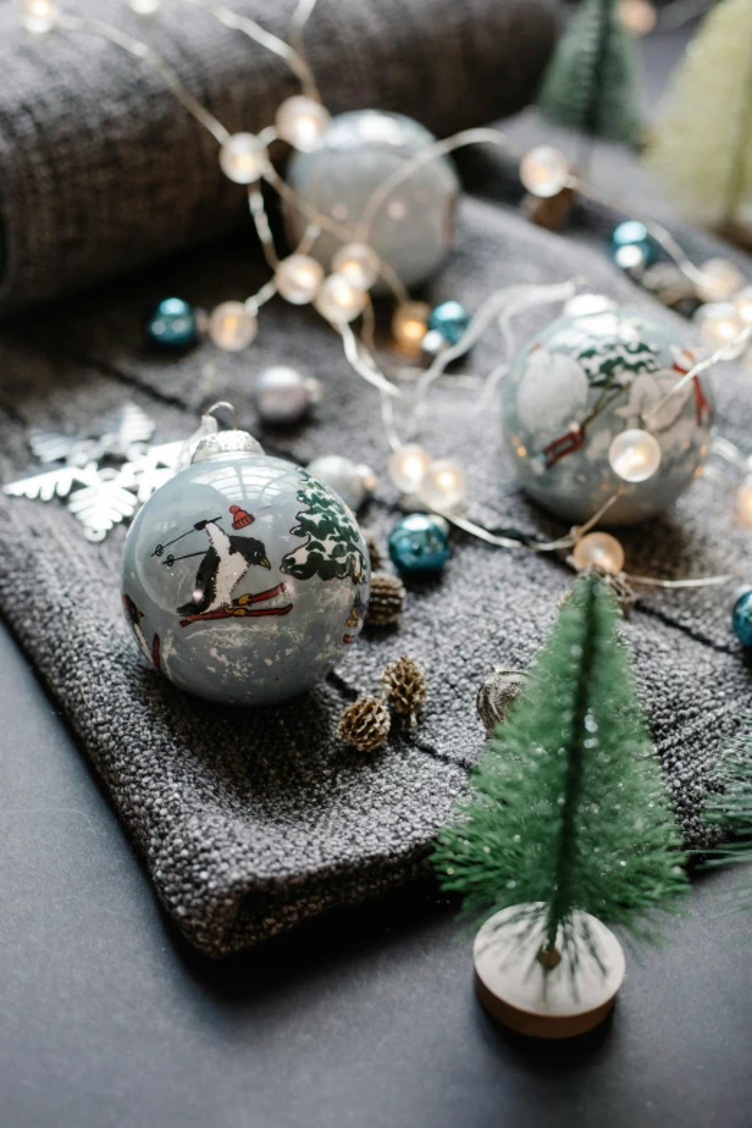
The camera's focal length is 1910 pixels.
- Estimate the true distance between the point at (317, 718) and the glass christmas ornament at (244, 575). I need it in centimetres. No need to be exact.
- 6 centimetres.
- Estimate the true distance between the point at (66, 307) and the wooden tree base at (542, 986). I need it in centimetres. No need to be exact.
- 36 centimetres.
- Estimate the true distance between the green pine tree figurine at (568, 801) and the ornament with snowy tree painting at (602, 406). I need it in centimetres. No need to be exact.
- 16 centimetres.
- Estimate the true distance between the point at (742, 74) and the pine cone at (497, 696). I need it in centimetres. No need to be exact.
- 33 centimetres.
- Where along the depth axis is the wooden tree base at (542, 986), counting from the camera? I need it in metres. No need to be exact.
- 0.46 metres.
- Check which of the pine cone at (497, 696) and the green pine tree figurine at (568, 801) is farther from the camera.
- The pine cone.
